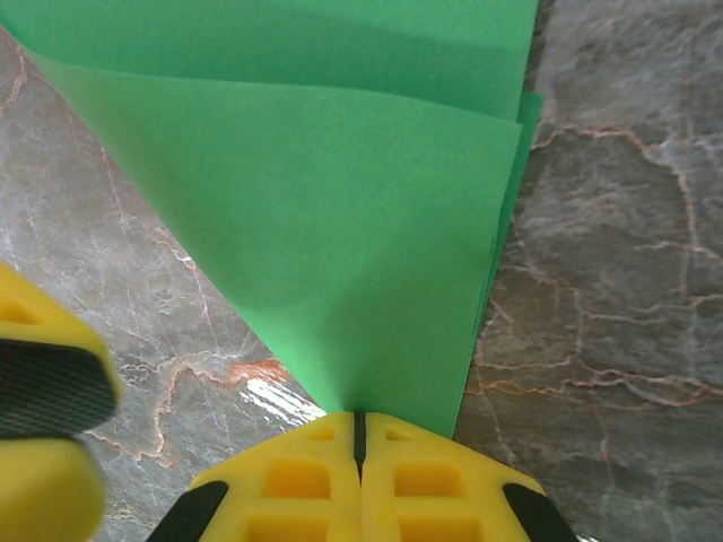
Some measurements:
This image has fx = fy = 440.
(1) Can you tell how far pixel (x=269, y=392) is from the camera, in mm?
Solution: Approximately 106 millimetres.
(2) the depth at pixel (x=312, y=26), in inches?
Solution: Approximately 2.6 inches.
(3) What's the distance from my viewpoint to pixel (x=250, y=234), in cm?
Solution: Approximately 7.9 centimetres.
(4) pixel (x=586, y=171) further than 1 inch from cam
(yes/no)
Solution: Yes.
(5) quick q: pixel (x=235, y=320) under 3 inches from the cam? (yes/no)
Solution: No.
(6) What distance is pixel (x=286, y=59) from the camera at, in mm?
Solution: Approximately 71 millimetres.
